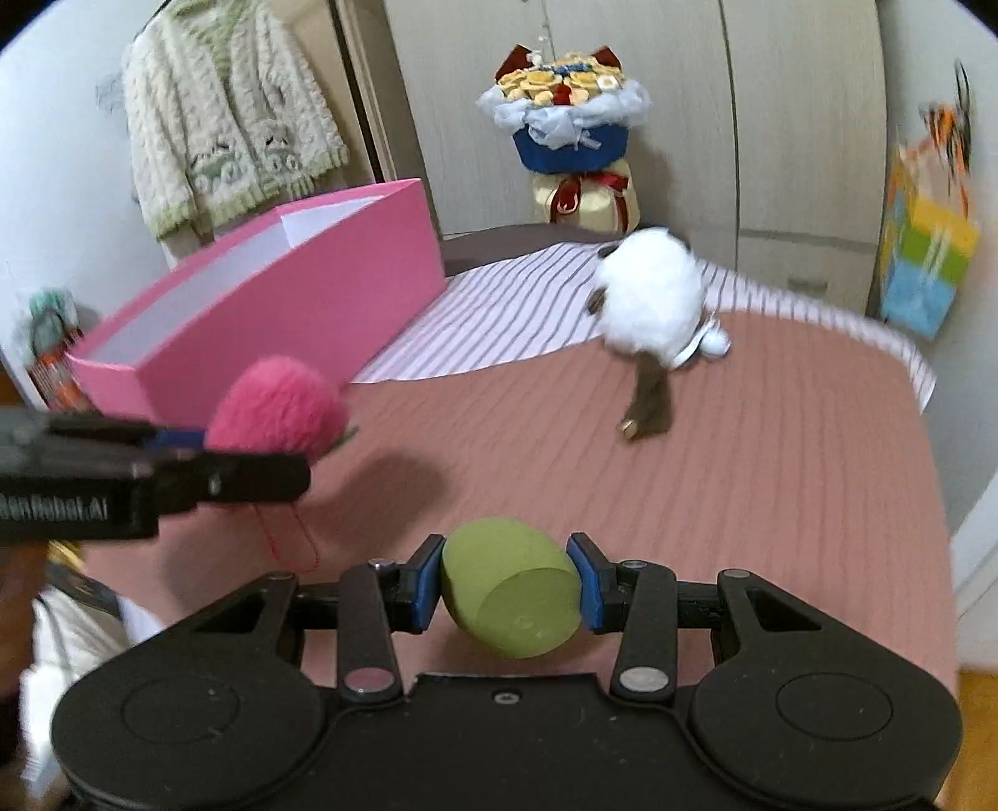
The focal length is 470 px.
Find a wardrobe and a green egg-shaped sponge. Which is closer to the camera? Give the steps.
Wardrobe: at (760, 150), depth ~ 69.4 cm
Green egg-shaped sponge: at (511, 584), depth ~ 10.4 cm
Comparison: 10.4 < 69.4
Closer to the camera: green egg-shaped sponge
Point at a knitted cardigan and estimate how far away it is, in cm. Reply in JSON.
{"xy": [230, 119], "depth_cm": 74.9}
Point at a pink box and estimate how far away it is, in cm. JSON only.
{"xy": [327, 277], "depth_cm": 28.3}
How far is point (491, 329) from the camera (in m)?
0.343
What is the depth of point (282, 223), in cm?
43.7
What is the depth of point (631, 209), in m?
0.748
